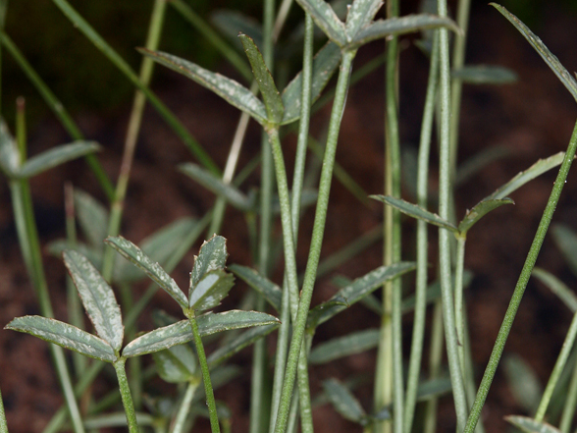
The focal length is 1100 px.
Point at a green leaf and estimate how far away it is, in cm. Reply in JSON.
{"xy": [204, 329], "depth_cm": 10.1}
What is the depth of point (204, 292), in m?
0.098
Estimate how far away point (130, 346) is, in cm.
9.9
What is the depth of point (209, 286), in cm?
9.8
